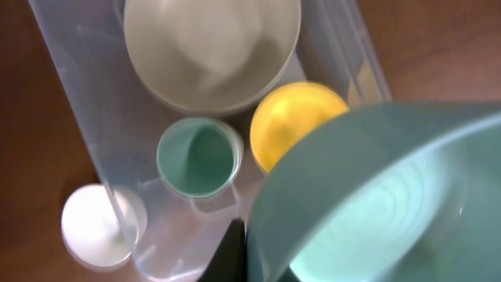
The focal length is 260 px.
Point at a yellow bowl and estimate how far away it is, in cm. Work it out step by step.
Location: (303, 104)
Opposite edges: (251, 146), (327, 87)
Span in the image = √((327 − 251)² + (146 − 87)²) = 96 px
Real span ≈ 11.7 cm
Depth = focal length × real span ÷ span in the image = 260 × 11.7 ÷ 96 = 31.7 cm
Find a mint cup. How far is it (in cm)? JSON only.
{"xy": [200, 147], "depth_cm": 32.0}
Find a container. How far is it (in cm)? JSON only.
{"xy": [124, 118], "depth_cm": 38.3}
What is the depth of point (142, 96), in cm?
37.6
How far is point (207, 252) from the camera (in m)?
0.383
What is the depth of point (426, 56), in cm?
31.6
